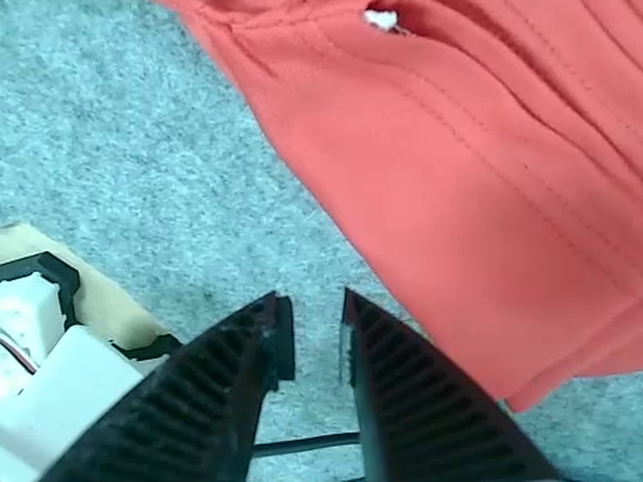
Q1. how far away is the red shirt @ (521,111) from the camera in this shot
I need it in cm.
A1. ~16.1 cm

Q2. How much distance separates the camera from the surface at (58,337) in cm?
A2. ~23.2 cm

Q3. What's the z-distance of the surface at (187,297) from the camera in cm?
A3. ~22.1 cm

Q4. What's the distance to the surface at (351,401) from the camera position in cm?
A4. ~23.7 cm

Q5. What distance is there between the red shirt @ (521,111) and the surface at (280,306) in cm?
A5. ~8.2 cm

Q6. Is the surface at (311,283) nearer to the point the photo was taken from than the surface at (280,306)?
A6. no

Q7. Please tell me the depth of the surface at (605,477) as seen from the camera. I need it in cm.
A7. ~23.2 cm

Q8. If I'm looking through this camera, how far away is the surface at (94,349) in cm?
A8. ~23.4 cm

